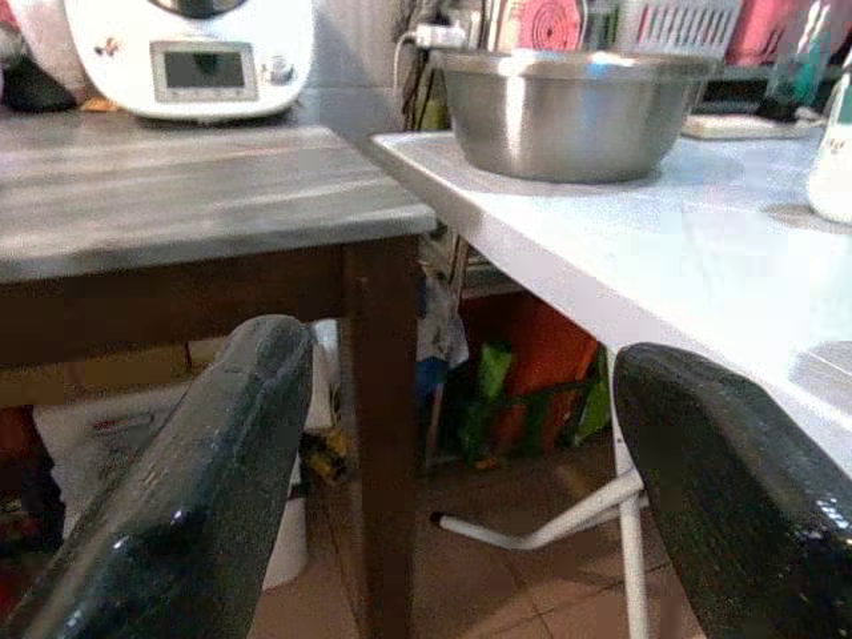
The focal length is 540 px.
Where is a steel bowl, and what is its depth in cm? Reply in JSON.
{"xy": [549, 116], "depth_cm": 45.8}
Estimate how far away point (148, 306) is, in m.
0.38
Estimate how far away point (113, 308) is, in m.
0.37
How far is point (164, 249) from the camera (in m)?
0.35
